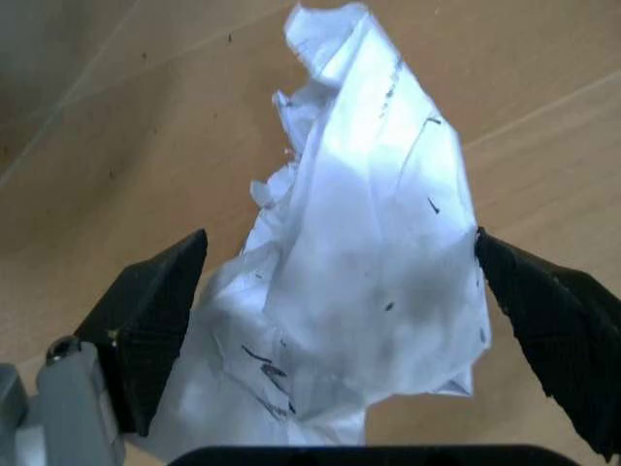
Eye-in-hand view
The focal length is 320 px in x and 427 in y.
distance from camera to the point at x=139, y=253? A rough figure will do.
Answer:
About 17 centimeters
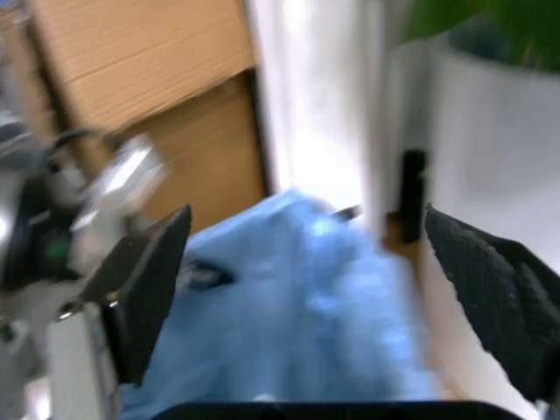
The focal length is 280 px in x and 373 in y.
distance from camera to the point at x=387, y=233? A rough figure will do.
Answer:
About 78 centimeters
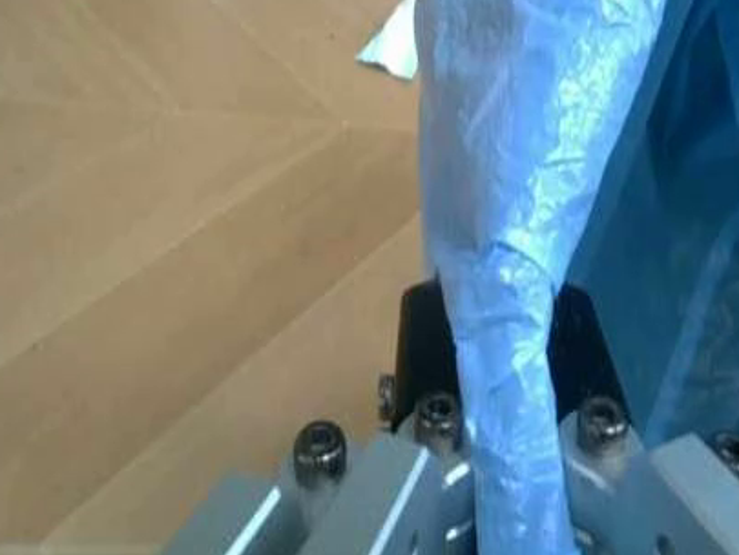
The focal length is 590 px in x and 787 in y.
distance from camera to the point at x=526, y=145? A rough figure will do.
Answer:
About 10 centimeters
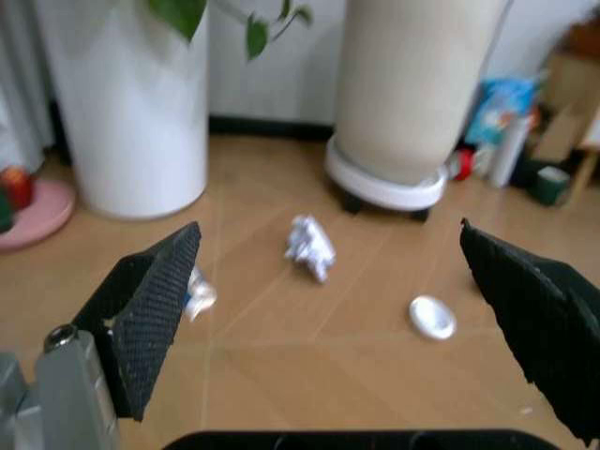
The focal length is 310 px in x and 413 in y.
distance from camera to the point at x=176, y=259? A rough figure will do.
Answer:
About 9 centimeters
